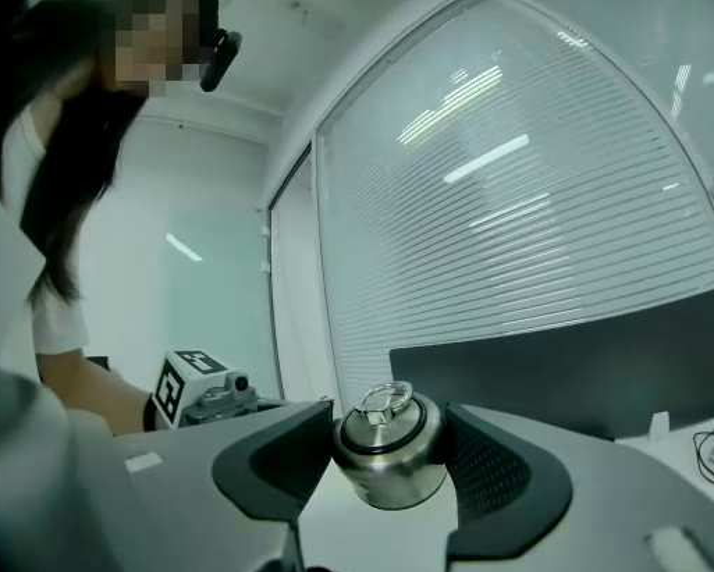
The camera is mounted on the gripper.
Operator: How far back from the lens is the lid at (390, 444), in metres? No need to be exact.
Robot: The lid at (390, 444) sits about 0.07 m away.
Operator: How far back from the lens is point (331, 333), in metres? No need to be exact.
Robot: Point (331, 333) sits about 0.90 m away.
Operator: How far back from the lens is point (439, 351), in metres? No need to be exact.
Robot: Point (439, 351) sits about 0.46 m away.
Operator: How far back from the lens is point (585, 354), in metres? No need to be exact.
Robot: Point (585, 354) sits about 0.22 m away.
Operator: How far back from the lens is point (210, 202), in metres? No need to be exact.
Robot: Point (210, 202) sits about 1.62 m away.
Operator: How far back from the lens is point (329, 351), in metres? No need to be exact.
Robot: Point (329, 351) sits about 0.89 m away.
